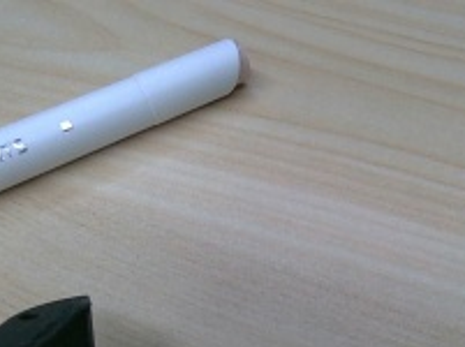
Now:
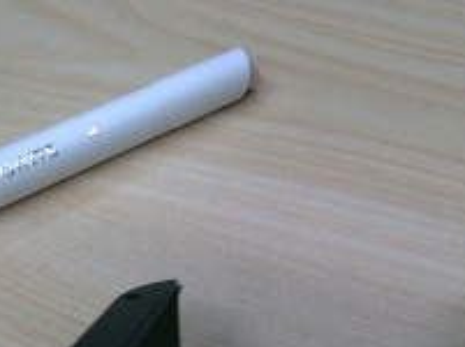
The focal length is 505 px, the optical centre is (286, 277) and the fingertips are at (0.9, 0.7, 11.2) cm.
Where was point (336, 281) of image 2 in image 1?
[323, 295]
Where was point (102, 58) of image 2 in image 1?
[86, 47]
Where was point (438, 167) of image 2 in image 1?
[440, 173]
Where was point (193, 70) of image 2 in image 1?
[178, 62]
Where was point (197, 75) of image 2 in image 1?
[183, 67]
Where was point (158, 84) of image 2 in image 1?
[139, 76]
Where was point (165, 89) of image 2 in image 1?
[147, 81]
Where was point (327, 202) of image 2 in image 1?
[318, 209]
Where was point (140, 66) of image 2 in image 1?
[126, 56]
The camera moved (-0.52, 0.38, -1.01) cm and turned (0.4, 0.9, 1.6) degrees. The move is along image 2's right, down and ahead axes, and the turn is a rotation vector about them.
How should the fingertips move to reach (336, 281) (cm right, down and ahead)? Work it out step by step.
Same point in image 1: (323, 295)
Lens distortion: small
Corrected for the turn = (323, 295) rotated by (-0.4, -0.9, -1.6) degrees = (316, 298)
Parallax in x = 316 - 336 = -20 px
Pixels from centre = 316 - 286 = 30 px
Depth = (focal length * move right - pixels from centre * move ahead) / parallax = (505 * (-0.52) - 30 * (-1.01)) / (-20) = (-262.6 - (-30.3)) / (-20) = -232.3 / (-20) = 11.6 cm
Right of the camera = (x - centre x) * depth / focal length = (336 - 286) * 11.6 / 505 = 1.1 cm
Down from the camera = (y - centre y) * depth / focal length = (281 - 277) * 11.6 / 505 = 0.1 cm
Offset = (right, down, depth) - fingertips = (1.1, 0.1, 11.6) - (0.9, 0.7, 11.2) = (0.2, -0.6, 0.4) cm
Between the fingers? maybe
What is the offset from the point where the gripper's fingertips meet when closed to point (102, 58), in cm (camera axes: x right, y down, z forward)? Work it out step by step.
Same point in image 1: (86, 47)
Lens distortion: small
Corrected for the turn = (86, 47) rotated by (-0.4, -0.9, -1.6) degrees = (71, 56)
Parallax in x = 71 - 102 = -31 px
Pixels from centre = 71 - 286 = -215 px
Depth = (focal length * move right - pixels from centre * move ahead) / parallax = (505 * (-0.52) - (-215) * (-1.01)) / (-31) = (-262.6 - 217.15) / (-31) = -479.75 / (-31) = 15.5 cm
Right of the camera = (x - centre x) * depth / focal length = (102 - 286) * 15.5 / 505 = -5.6 cm
Down from the camera = (y - centre y) * depth / focal length = (58 - 277) * 15.5 / 505 = -6.7 cm
Offset = (right, down, depth) - fingertips = (-5.6, -6.7, 15.5) - (0.9, 0.7, 11.2) = (-6.5, -7.4, 4.3) cm
Between the fingers? no
